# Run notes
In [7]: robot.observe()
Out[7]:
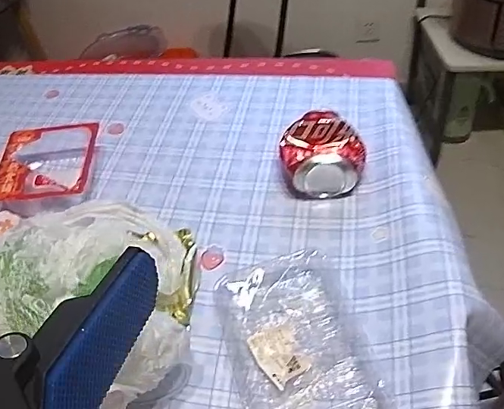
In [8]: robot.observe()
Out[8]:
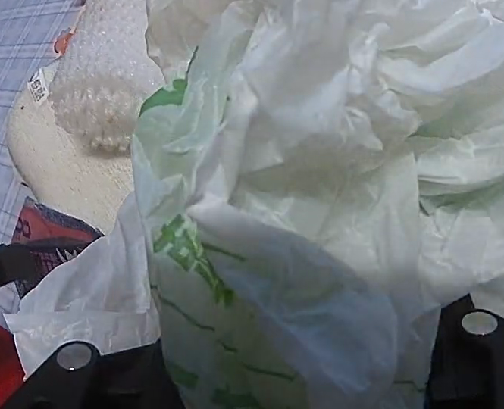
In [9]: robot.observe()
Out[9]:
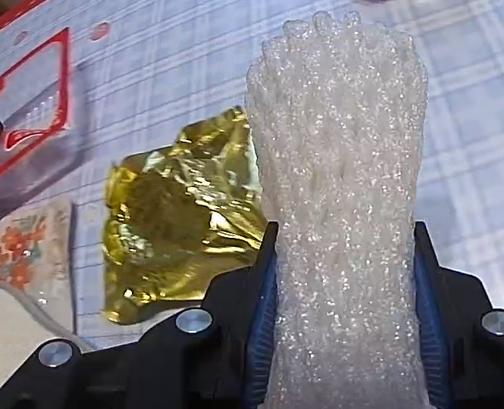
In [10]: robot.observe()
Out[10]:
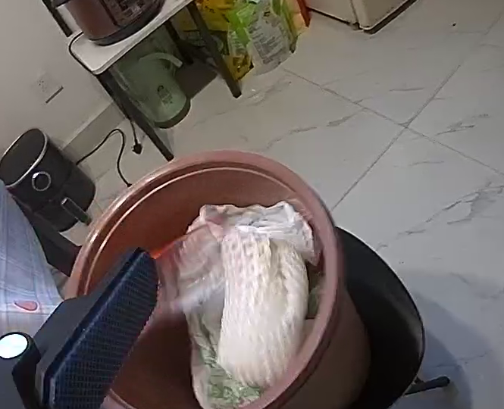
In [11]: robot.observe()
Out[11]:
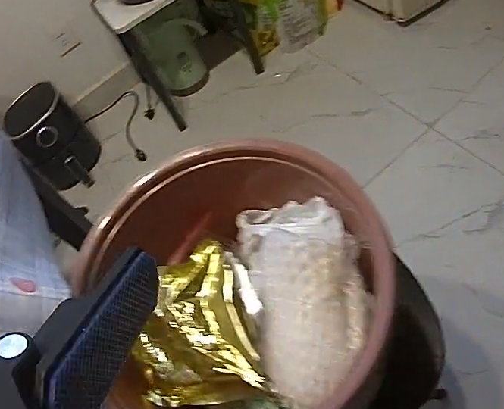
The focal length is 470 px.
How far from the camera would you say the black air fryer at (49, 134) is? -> 54.7 inches
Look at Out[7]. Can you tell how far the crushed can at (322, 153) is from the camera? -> 20.4 inches
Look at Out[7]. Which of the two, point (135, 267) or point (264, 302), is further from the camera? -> Point (264, 302)
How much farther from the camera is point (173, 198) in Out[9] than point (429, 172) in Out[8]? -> 7.7 inches
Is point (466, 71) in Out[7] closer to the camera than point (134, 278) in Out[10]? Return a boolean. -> False
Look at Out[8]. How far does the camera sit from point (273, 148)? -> 2.8 inches
